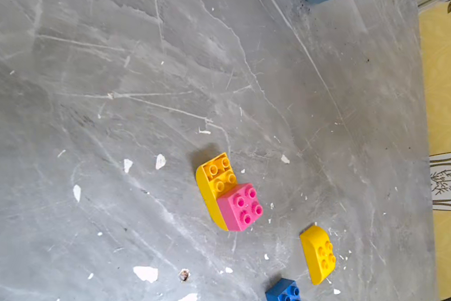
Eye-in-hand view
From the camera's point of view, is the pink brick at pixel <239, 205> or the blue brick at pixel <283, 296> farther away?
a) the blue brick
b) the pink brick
a
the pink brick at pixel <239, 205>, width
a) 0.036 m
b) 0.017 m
a
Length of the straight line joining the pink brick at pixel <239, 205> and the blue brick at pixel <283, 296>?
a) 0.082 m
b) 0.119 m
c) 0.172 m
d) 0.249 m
b
